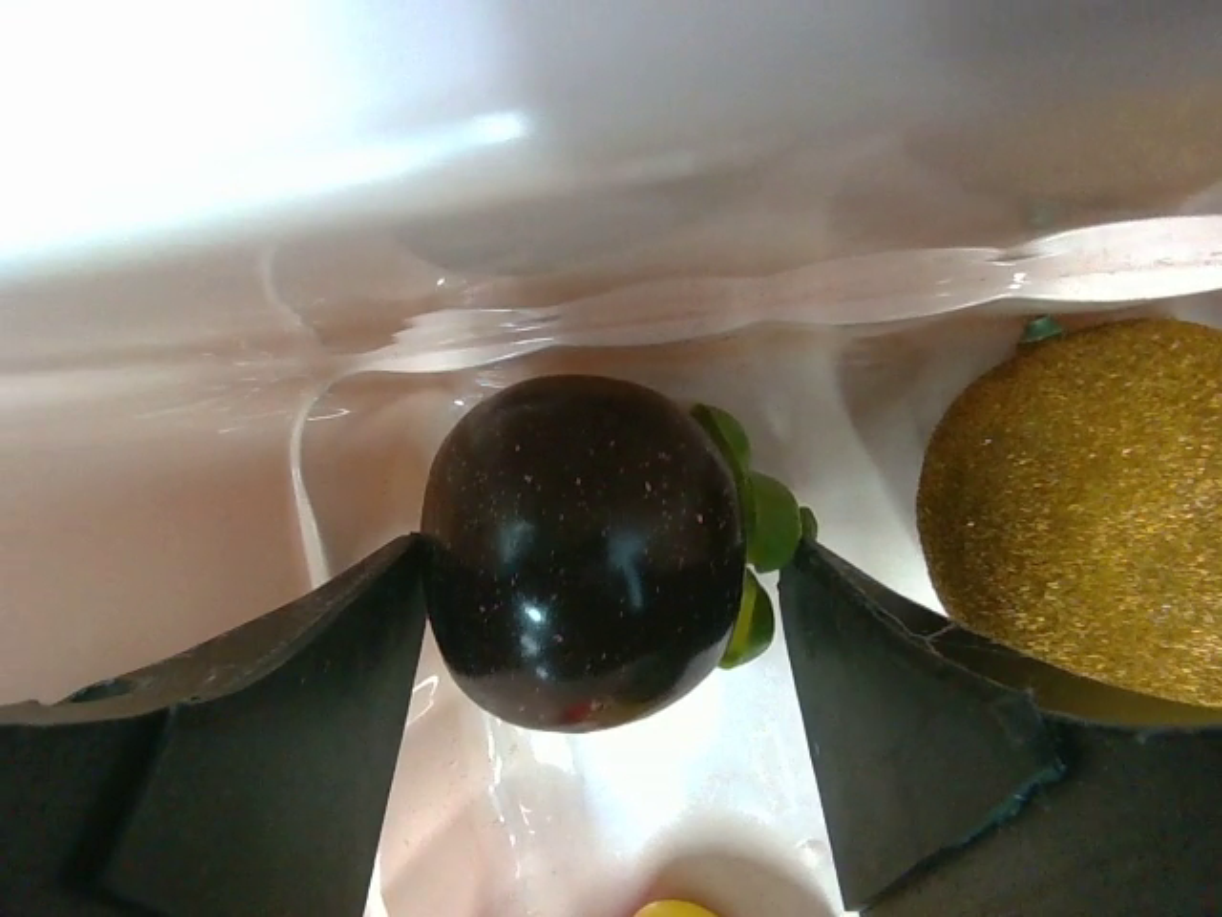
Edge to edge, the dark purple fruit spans 0.054 metres.
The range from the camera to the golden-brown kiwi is 0.105 metres.
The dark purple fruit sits 0.117 metres from the camera.
